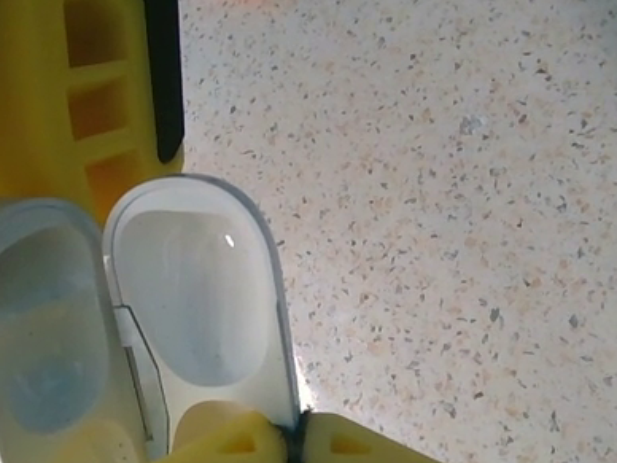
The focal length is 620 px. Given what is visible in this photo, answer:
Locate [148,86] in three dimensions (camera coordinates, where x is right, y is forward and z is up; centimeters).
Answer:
(-2.7, 10.3, 2.4)

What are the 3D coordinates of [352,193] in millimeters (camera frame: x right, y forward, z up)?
(18, 263, 16)

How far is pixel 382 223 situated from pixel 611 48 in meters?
0.105

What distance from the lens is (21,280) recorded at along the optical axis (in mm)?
83

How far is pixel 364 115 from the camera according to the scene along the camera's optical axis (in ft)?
0.872

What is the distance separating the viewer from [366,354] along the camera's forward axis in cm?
25.0

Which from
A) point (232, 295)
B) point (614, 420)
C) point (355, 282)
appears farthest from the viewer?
point (355, 282)

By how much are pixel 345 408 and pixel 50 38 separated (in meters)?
0.195

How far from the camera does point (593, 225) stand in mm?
216

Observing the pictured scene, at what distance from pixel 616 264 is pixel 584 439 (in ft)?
0.193

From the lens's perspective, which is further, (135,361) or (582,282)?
(582,282)

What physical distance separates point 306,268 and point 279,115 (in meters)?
0.073

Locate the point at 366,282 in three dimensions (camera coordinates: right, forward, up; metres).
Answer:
(0.023, 0.254, -0.021)

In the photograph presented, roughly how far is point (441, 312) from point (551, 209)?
5.5 cm

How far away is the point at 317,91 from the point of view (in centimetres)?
27.9

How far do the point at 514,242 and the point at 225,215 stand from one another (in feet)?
0.578

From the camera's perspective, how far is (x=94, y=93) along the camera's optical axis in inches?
3.89

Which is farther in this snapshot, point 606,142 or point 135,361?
point 606,142

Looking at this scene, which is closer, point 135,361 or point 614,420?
point 135,361

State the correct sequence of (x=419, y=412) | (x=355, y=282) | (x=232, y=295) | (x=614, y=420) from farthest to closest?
(x=355, y=282)
(x=419, y=412)
(x=614, y=420)
(x=232, y=295)

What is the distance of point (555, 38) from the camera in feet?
0.759

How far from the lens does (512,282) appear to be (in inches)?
8.93

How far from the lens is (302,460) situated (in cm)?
7.5
